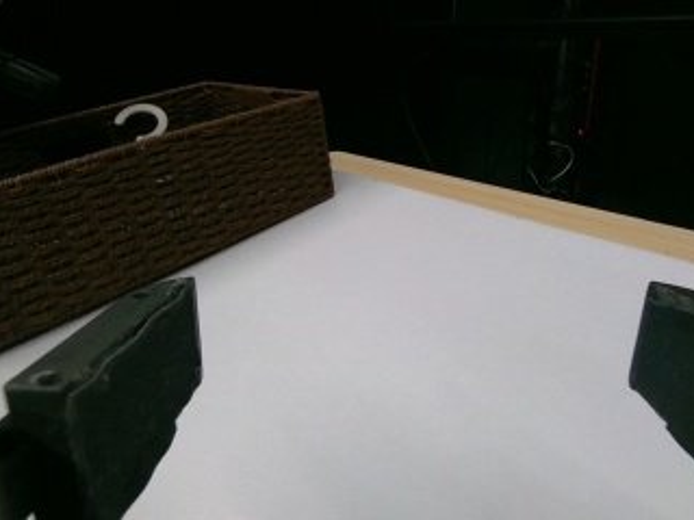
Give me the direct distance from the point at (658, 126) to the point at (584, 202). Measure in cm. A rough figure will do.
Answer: Looks like 43 cm.
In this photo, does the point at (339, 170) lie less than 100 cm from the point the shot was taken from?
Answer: yes
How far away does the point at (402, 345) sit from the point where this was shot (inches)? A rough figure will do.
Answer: 13 in.
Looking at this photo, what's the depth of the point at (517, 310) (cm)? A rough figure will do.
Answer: The depth is 34 cm.
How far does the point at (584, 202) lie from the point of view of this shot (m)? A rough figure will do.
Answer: The camera is 1.72 m from the point at (584, 202).
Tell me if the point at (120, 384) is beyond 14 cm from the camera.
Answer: no
